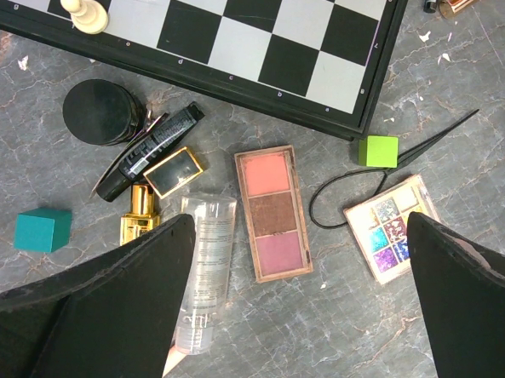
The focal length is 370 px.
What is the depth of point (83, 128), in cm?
24.8
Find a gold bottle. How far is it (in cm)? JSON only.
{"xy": [140, 220], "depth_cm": 27.0}
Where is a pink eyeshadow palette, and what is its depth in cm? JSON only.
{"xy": [266, 165], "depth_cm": 29.4}
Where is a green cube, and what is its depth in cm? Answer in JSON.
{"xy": [43, 224], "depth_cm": 25.6}
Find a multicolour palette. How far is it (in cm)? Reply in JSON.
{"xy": [379, 216], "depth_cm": 30.8}
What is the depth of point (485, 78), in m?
0.321
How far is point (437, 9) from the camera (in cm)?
31.1
